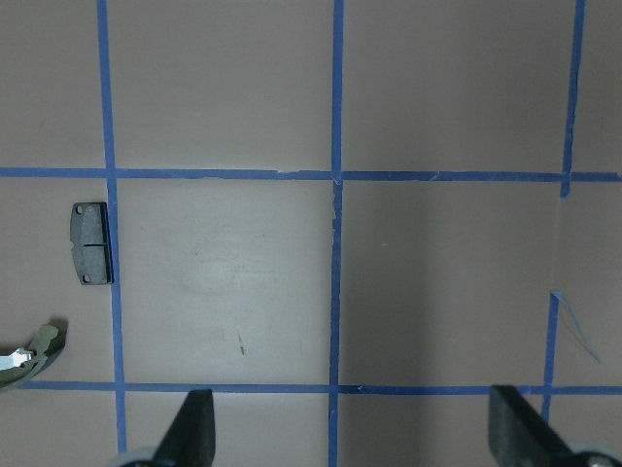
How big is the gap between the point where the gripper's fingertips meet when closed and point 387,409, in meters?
0.39

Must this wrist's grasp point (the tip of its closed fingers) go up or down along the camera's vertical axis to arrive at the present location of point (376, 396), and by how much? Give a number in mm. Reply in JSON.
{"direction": "down", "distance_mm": 125}

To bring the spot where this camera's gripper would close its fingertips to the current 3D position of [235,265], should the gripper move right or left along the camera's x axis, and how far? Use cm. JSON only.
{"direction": "left", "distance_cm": 9.7}

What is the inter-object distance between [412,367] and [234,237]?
24.5 centimetres

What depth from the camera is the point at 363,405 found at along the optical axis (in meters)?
0.51

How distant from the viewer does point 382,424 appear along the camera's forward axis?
0.52 m

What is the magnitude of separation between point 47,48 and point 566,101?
540 mm

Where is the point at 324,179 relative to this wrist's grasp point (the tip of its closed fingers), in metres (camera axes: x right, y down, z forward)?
(-0.001, -0.117, 0.319)

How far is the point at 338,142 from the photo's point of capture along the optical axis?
0.47 m

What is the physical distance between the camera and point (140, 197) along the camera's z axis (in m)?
0.48

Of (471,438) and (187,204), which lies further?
(471,438)

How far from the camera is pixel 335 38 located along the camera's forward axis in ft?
1.51

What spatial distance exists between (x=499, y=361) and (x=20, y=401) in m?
0.55

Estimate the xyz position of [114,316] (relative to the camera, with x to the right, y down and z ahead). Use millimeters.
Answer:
(-221, 90, 500)

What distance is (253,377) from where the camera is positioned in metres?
0.51

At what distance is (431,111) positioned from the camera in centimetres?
47.0

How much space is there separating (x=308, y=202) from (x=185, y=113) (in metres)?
0.16

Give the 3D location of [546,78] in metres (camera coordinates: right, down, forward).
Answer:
(0.241, -0.162, 0.465)

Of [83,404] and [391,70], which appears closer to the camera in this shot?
[391,70]

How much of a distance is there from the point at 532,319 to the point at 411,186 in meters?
0.20

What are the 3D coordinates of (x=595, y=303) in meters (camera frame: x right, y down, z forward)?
(0.310, 0.075, 0.496)

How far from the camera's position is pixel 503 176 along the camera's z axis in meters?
0.48

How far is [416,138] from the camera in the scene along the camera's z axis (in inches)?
18.64

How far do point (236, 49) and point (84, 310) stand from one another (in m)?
0.33
